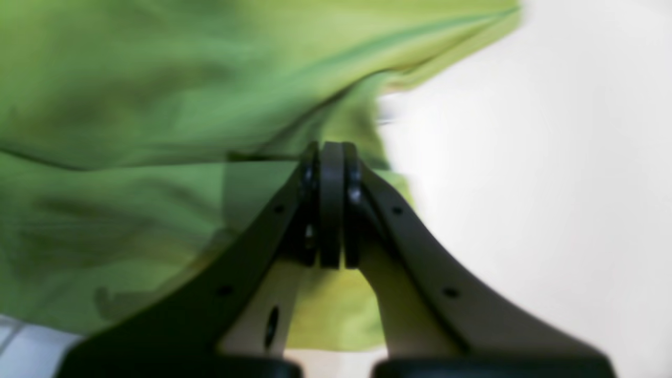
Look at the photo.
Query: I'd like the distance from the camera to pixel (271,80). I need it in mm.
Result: Roughly 122 mm.
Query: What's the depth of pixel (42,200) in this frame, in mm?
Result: 117 mm or so.
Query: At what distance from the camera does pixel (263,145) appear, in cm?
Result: Somewhere near 12.6 cm.
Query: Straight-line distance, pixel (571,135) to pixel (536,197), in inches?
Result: The distance is about 1.6 in.
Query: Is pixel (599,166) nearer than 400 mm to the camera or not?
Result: yes
